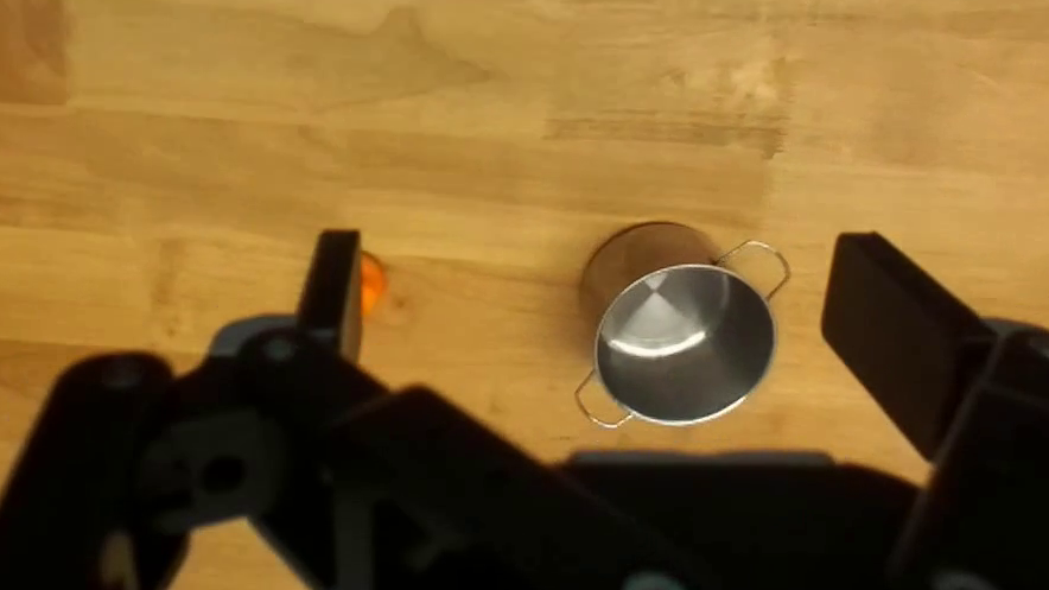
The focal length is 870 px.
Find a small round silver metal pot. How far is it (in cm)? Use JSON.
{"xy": [688, 323], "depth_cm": 51.3}
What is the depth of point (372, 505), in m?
0.094
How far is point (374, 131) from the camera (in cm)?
49.3
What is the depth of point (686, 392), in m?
0.497
